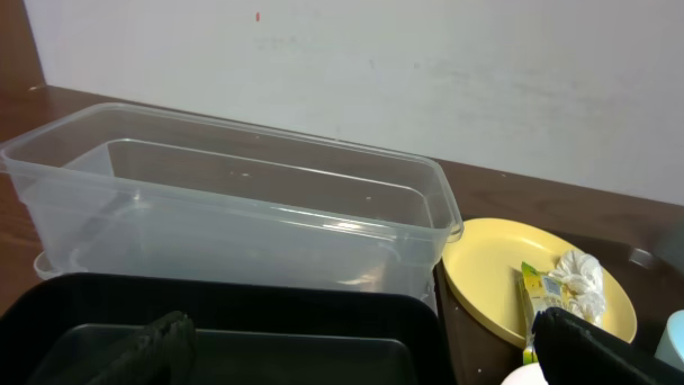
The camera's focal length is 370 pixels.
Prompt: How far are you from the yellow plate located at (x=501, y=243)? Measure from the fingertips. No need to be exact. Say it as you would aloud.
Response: Thirty-six centimetres

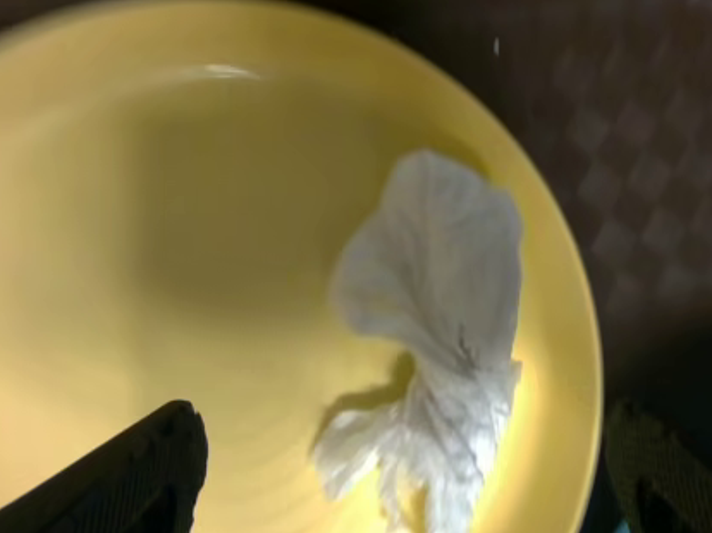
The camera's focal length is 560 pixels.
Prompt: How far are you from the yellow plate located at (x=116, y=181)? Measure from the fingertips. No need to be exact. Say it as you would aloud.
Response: Ten centimetres

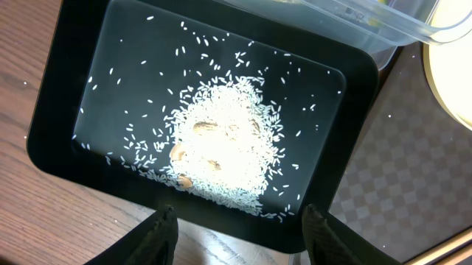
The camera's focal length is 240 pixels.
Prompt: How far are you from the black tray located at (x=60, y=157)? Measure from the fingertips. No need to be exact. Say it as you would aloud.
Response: Twenty-two centimetres

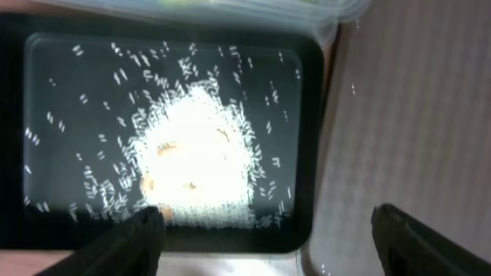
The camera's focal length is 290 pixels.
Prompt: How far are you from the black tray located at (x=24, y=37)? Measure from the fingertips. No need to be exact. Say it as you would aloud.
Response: Twenty-seven centimetres

